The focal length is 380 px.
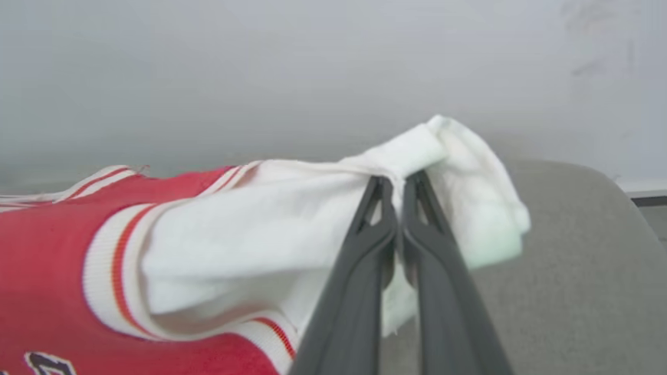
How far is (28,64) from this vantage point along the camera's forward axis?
533 mm

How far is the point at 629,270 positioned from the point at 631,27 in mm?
315

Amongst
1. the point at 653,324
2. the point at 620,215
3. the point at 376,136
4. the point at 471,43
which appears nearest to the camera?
the point at 653,324

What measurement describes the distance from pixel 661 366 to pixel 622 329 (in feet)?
0.122

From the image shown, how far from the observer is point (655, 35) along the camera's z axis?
0.408 metres

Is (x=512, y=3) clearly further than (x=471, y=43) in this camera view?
No

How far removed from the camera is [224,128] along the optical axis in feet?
1.968

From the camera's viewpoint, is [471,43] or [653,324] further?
[471,43]

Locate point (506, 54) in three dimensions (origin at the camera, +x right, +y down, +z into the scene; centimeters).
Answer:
(22.7, -17.7, 45.4)

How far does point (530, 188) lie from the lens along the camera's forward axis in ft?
1.265

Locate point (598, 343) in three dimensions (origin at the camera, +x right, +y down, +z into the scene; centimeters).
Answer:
(21.5, 12.9, 28.2)

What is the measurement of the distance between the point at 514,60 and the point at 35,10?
1.957 ft

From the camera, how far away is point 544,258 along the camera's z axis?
0.329m

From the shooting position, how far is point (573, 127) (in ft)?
1.784

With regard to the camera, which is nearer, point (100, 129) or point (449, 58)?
point (449, 58)

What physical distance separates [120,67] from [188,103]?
3.67 inches

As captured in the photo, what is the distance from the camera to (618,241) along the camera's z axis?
335 mm

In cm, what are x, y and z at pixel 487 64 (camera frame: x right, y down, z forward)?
(20.8, -16.7, 46.9)

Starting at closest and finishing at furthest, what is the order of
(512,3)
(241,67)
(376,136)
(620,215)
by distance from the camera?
(620,215), (512,3), (241,67), (376,136)

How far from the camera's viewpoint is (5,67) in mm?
541

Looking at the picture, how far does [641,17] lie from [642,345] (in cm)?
38.9

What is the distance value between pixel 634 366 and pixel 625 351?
0.040ft

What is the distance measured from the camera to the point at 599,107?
0.508m
